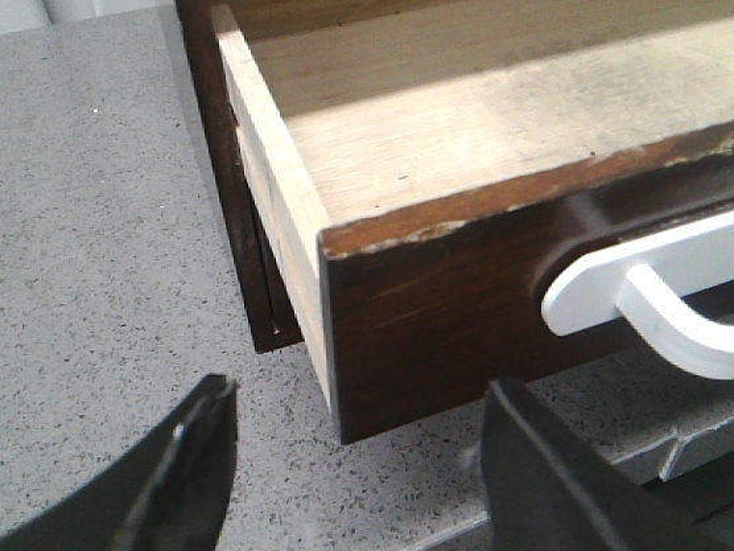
Give me the depth of the spot at pixel <46, 98>. In millimeters, please.

roughly 555 millimeters

From the camera, how far is the spot at pixel <182, 305>? In millimeters, please.

roughly 381 millimeters

The spot at pixel <116, 200> and the spot at pixel <240, 105>: which one is nearer to the camera?

the spot at pixel <240, 105>

So is the spot at pixel <570, 508> further from the camera than 130 millimeters, would you say?

no

Where along the depth axis is the spot at pixel <675, 205>, counting from the camera? In millimeters, please.

roughly 167 millimeters

I'd like to know the distance between the spot at pixel <332, 230> and the spot at pixel <182, 305>. In millimeters, please.

roughly 259 millimeters

What's the camera depth reading for the spot at pixel <332, 230>? In millimeters, please.

roughly 143 millimeters

